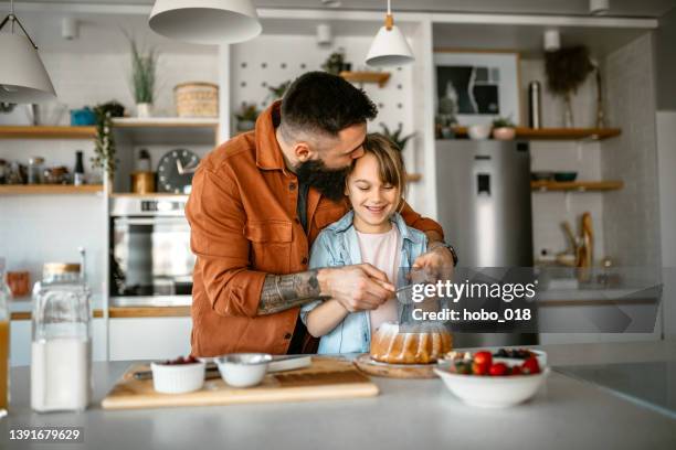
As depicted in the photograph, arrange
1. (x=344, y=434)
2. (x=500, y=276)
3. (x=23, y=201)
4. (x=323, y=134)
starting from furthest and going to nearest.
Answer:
1. (x=23, y=201)
2. (x=500, y=276)
3. (x=323, y=134)
4. (x=344, y=434)

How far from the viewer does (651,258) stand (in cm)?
479

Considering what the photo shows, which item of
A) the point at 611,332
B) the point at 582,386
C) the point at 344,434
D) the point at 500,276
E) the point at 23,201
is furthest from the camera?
the point at 23,201

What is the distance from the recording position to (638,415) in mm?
1175

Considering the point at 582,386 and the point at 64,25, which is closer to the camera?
the point at 582,386

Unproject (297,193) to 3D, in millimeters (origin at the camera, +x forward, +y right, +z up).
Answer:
(2078, -134, 105)

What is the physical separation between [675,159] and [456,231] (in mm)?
1806

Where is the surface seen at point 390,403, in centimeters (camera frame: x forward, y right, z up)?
(125, 10, -36)

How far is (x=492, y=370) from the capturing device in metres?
1.21

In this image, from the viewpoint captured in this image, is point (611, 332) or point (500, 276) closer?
point (500, 276)

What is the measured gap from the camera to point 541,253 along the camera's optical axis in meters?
5.14

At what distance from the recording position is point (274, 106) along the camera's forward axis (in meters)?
2.18

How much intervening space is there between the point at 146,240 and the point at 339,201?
8.01 ft

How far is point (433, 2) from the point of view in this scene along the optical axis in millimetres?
4297

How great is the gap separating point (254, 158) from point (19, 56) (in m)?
1.01

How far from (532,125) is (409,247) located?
127 inches

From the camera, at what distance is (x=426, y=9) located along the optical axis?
4438mm

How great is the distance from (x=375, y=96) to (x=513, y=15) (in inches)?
45.3

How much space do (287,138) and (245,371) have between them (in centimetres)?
93

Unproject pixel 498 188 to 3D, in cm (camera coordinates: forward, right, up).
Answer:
(445, 114, 26)

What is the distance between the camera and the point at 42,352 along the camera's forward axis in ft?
3.85

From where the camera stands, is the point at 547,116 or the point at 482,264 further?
the point at 547,116

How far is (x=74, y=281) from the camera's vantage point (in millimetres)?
1238
